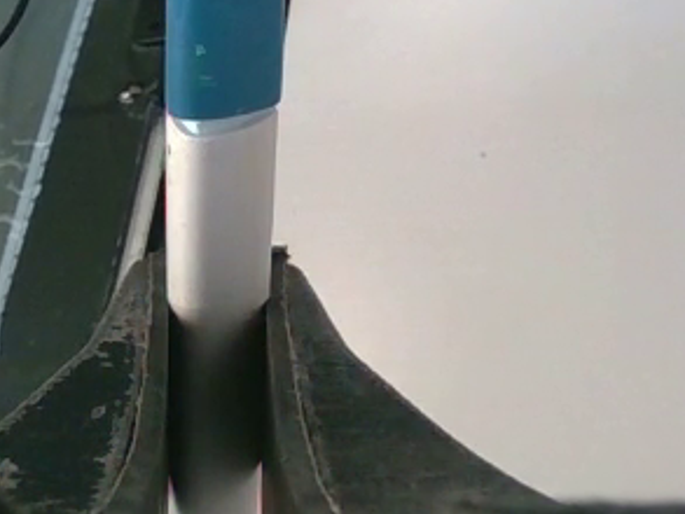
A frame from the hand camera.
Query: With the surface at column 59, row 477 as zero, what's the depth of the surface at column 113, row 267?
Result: 0.387 metres
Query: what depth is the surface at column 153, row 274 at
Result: 0.132 metres
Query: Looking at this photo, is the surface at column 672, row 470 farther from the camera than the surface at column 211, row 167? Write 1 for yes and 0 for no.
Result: 1
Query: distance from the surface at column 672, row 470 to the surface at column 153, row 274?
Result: 0.267 metres
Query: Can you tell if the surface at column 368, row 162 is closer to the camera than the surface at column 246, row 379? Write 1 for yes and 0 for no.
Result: 0
